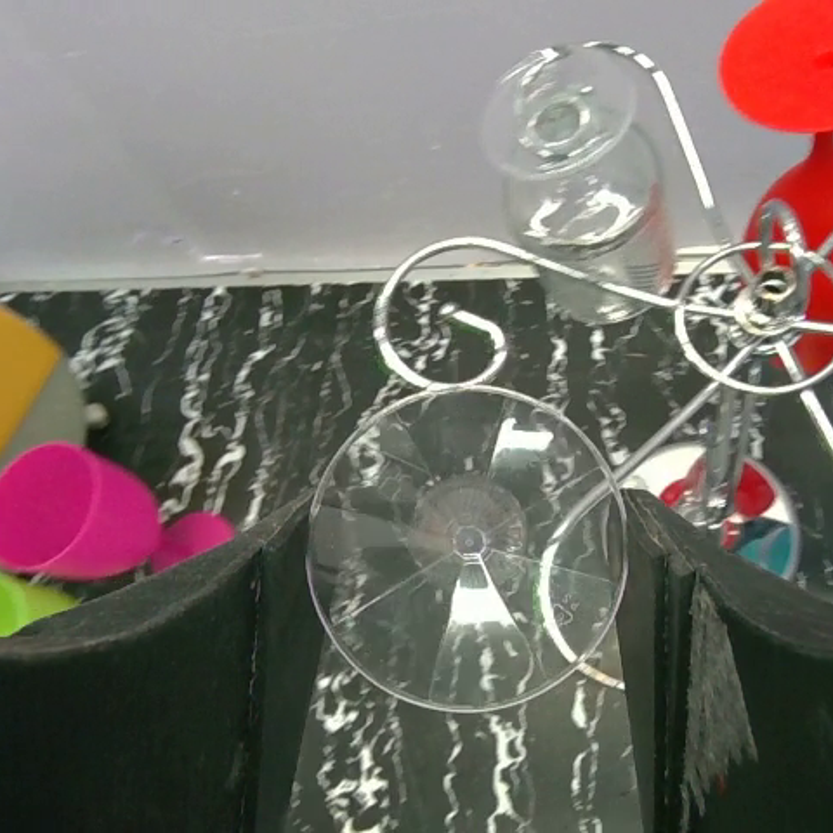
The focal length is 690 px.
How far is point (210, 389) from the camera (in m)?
0.636
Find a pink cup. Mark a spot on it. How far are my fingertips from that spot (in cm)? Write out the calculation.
Where the fingertips would meet: pixel (476, 500), depth: about 14.9 cm
Pink cup: pixel (66, 512), depth: about 47.7 cm
Ahead = object depth - fingertip depth = 47.7 - 14.9 = 32.8 cm
Right of the fingertips: about -30.7 cm
Down from the fingertips: about 4.7 cm
Total distance = sqrt(ahead^2 + right^2 + down^2) = sqrt(32.8^2 + (-30.7)^2 + 4.7^2) = 45.2 cm
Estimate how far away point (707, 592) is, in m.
0.088
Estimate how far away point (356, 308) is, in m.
0.644
